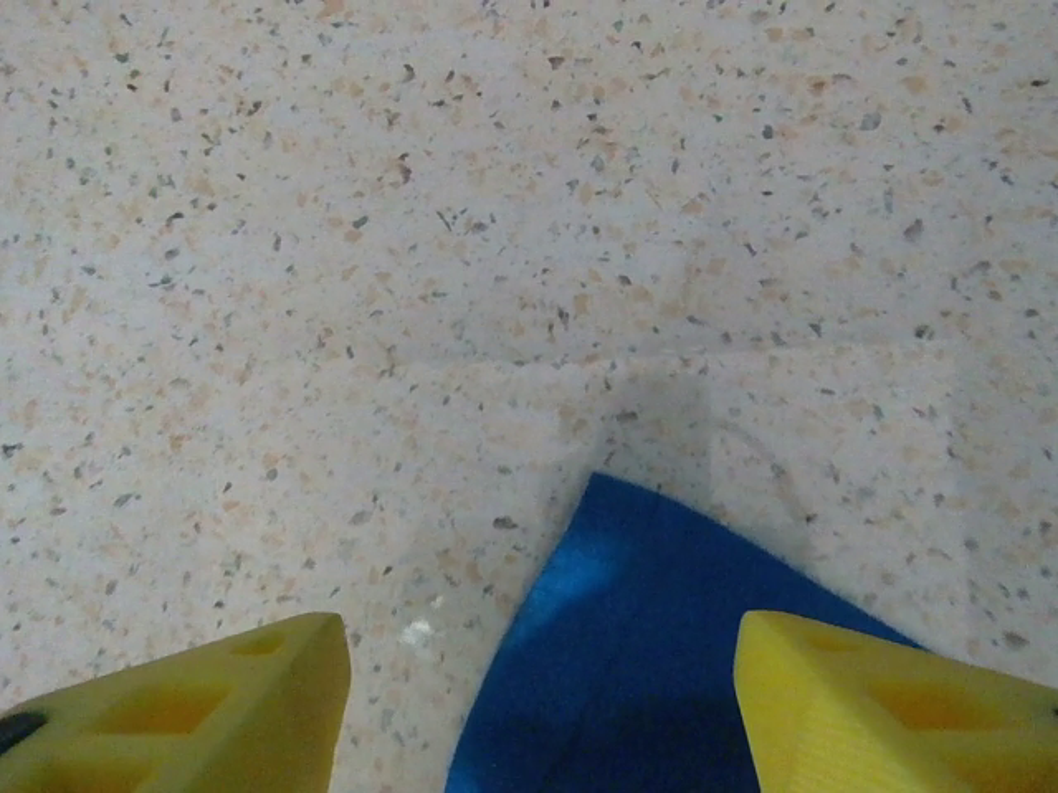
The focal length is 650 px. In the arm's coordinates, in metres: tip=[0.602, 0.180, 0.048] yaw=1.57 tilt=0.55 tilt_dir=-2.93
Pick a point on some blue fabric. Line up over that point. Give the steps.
Blue fabric: pixel (607, 694)
Spot straight below the gripper: (560, 601)
Offset right in the image ≈ 0.008 m
Offset up in the image ≈ -0.017 m
Image right, in the arm's axes = (cos(yaw), sin(yaw)) = (cos(1.57), sin(1.57)) = (0.001, 1.000)
Image up, in the arm's axes = (-sin(yaw), cos(yaw)) = (-1.000, 0.001)
Move = offset right × image right + offset up × image up = 0.008 × (0.001, 1.000) + (-0.017) × (-1.000, 0.001) = (0.017, 0.008) m
Goal = tip + move = (0.602, 0.180) + (0.017, 0.008) = (0.619, 0.188) m
Length of the move = √(0.017² + 0.008²) = 0.019 m
Already lined up (within 0.02 m)? 0.019 < 0.02, so yes
